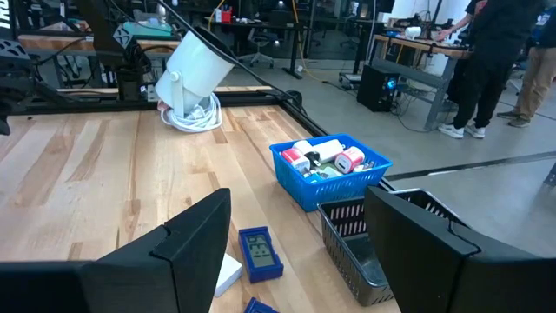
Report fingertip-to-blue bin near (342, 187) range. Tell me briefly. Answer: Around 11.2in to the blue bin.
